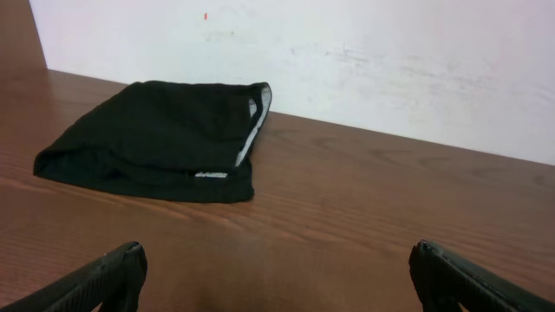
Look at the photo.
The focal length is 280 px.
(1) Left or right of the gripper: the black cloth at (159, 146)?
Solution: left
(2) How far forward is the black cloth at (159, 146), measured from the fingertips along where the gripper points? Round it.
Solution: around 26cm
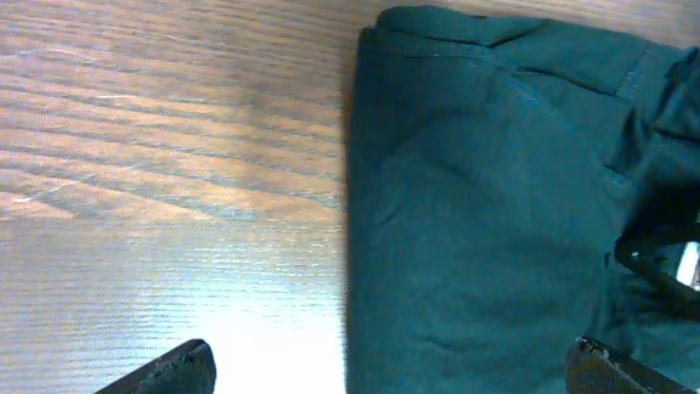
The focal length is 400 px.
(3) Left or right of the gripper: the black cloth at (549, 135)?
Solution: right
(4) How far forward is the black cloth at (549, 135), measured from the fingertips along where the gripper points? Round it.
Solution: around 22cm
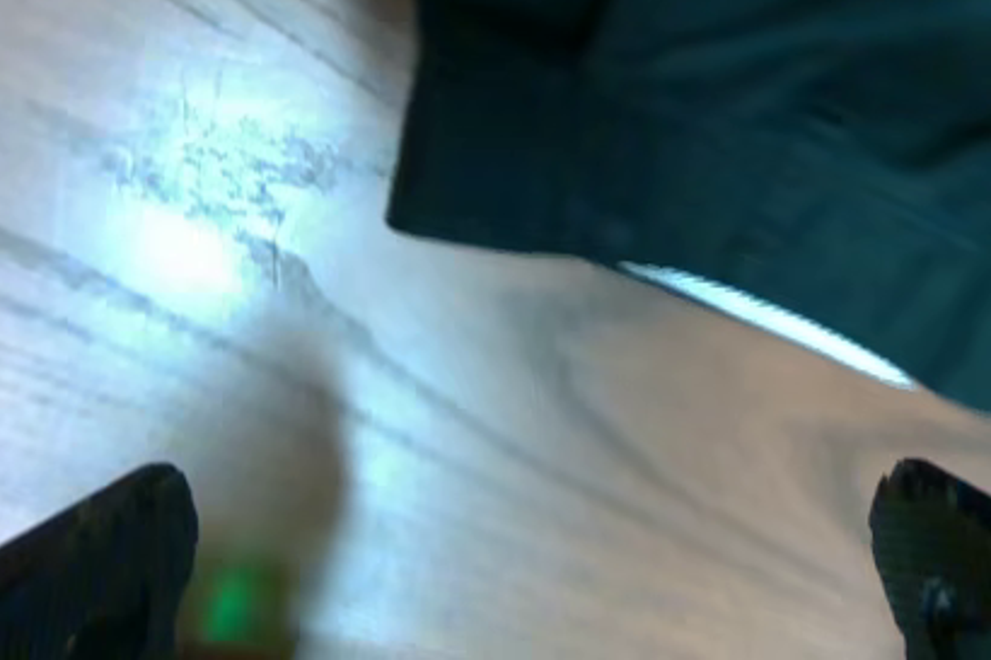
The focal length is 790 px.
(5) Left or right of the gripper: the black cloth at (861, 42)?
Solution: right
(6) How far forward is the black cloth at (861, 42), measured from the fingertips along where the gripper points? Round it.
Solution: around 13cm
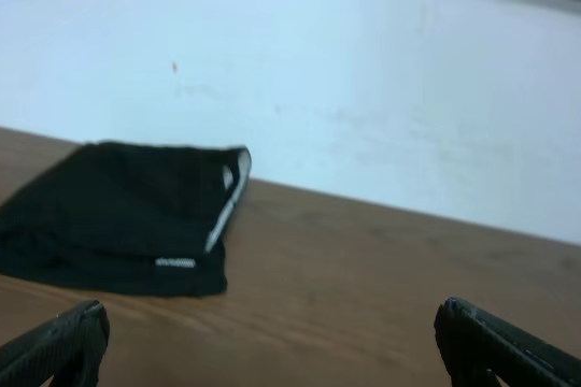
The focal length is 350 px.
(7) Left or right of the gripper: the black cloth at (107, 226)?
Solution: left
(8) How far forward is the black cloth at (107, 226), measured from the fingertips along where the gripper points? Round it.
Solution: around 24cm
